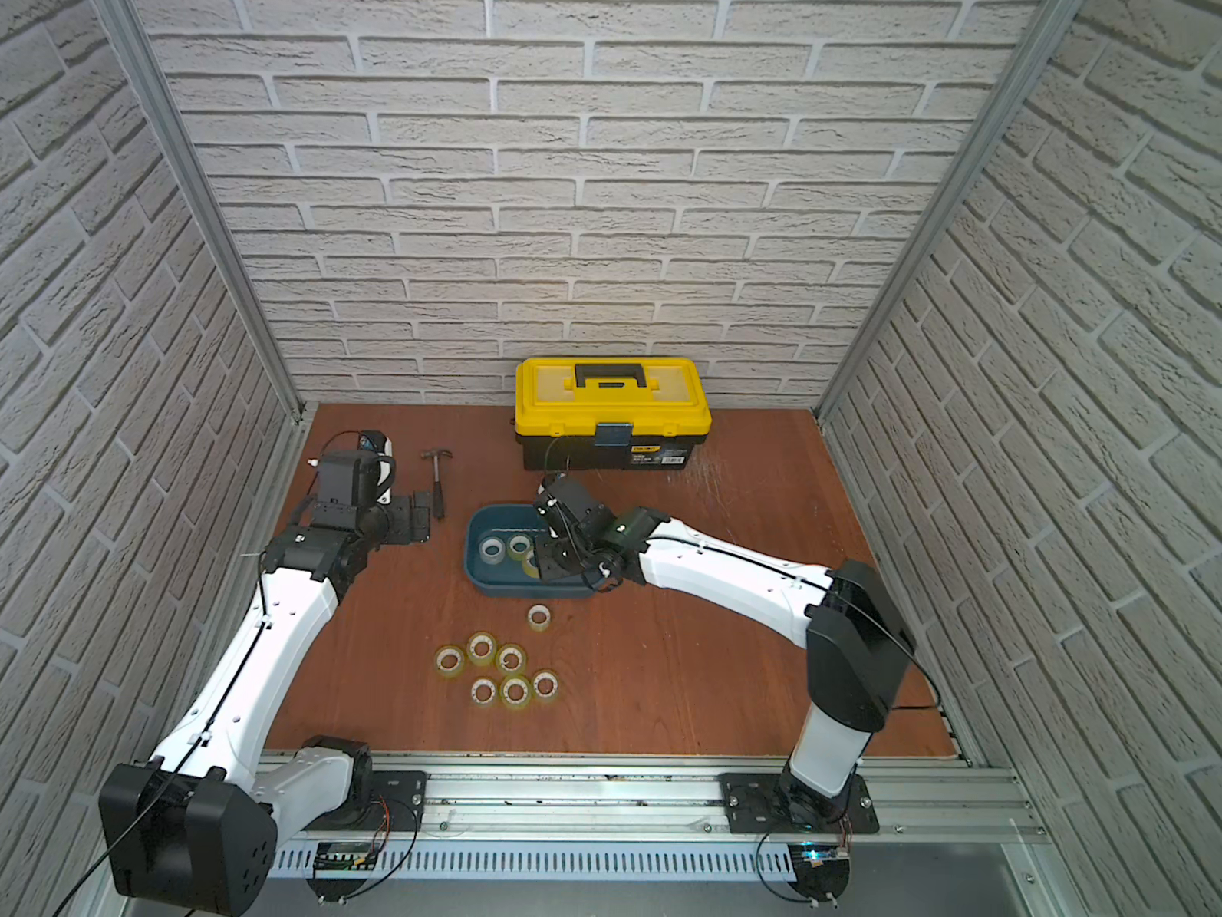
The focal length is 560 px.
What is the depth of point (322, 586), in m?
0.512
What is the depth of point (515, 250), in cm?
98.8
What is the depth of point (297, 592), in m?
0.508
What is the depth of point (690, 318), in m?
1.100
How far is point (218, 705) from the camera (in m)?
0.426
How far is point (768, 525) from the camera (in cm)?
105.2
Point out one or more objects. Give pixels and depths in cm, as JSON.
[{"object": "yellow tape roll seven", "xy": [482, 691], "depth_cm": 84.8}, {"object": "yellow black toolbox", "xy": [571, 413], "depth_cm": 100.5}, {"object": "yellow tape roll two", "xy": [448, 661], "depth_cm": 87.5}, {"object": "yellow tape roll three", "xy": [482, 647], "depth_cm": 88.9}, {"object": "grey claw hammer", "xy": [433, 454], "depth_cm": 112.9}]
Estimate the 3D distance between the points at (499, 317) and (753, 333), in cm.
51.3
